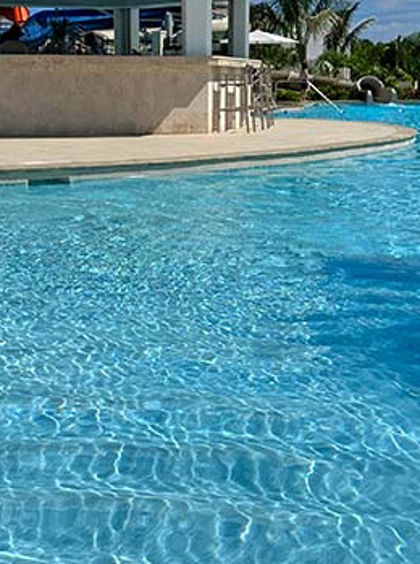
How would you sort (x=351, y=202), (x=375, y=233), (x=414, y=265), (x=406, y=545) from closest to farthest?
1. (x=406, y=545)
2. (x=414, y=265)
3. (x=375, y=233)
4. (x=351, y=202)

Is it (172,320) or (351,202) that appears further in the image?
(351,202)

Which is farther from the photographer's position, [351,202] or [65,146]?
[65,146]

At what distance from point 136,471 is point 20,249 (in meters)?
4.60

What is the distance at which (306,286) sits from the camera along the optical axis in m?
6.80

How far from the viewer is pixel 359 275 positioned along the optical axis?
712cm

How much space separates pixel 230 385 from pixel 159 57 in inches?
483

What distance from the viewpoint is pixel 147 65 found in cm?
1618

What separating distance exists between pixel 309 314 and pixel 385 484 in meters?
2.48

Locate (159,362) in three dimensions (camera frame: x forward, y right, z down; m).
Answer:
(5.11, -0.28, 0.44)

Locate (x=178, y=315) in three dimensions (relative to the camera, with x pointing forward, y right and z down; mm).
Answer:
(6055, -210, 218)

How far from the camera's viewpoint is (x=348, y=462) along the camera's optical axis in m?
3.87

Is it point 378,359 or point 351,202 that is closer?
point 378,359

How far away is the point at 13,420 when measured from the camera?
168 inches

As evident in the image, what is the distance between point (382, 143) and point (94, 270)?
9896 millimetres

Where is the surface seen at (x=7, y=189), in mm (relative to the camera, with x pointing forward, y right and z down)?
(11065, -2502, -1142)

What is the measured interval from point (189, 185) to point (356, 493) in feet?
27.4

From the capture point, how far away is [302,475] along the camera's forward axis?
12.3ft

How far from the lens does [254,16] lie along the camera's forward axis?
117 ft

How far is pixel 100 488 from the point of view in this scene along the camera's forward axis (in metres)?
3.62

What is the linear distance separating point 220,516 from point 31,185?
27.9 feet

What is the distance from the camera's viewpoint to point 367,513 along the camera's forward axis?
11.3 ft

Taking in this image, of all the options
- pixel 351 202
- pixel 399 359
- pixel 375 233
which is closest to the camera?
pixel 399 359
